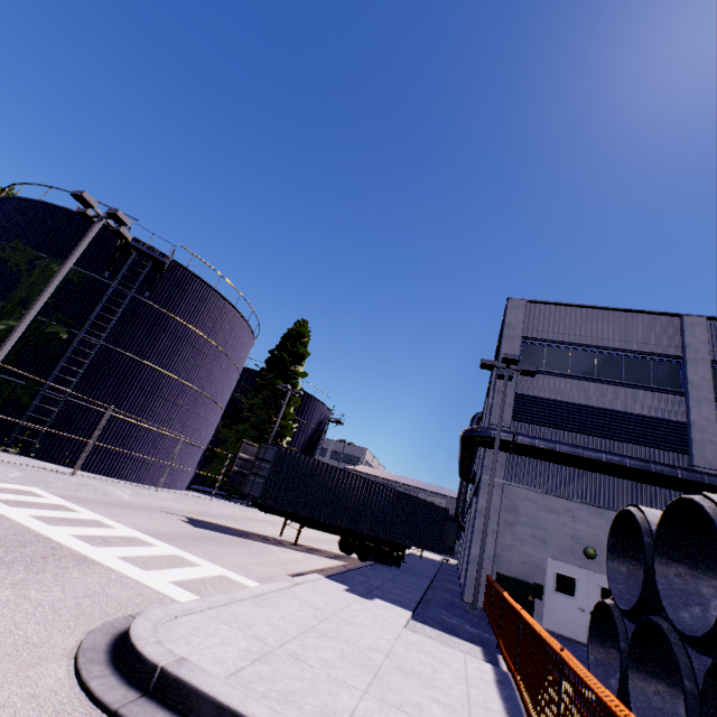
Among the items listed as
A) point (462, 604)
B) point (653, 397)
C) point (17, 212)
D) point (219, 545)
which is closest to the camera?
point (219, 545)

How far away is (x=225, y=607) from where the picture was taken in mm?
5578

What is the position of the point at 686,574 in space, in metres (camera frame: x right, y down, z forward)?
(5.23, 3.44, 5.73)

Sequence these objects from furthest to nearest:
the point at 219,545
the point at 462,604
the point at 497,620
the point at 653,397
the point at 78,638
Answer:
the point at 653,397
the point at 462,604
the point at 219,545
the point at 497,620
the point at 78,638

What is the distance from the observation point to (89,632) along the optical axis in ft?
13.6

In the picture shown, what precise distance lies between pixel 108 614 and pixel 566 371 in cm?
1934

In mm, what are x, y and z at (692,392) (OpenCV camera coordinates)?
(14940, 1526, 16016)

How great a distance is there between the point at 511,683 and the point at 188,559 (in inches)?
284

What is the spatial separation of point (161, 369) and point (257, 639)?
19.0 metres

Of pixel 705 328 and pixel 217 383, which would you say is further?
pixel 217 383

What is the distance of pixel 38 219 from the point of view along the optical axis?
1925cm

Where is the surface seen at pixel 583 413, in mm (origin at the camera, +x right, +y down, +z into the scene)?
(10563, 2608, 16859)

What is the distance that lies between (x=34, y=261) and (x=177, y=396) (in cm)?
975

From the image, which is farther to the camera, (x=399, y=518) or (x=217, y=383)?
(x=217, y=383)

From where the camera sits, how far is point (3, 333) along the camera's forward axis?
16.9m

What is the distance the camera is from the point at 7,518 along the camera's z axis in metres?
7.45

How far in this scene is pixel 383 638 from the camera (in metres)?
6.53

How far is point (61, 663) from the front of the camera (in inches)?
140

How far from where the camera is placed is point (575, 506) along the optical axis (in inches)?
603

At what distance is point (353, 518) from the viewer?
17.0 m

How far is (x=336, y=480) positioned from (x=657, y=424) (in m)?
14.6

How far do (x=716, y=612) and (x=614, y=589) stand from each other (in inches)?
83.5

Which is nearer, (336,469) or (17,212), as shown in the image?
(336,469)
